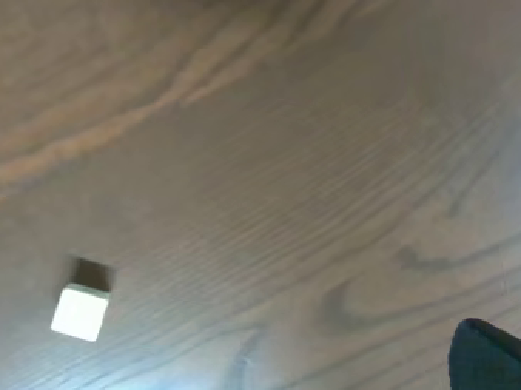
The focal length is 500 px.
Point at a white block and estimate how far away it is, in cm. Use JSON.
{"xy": [77, 318], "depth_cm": 34.2}
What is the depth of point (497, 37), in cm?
41.9
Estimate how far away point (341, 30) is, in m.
0.407
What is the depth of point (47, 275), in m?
0.372
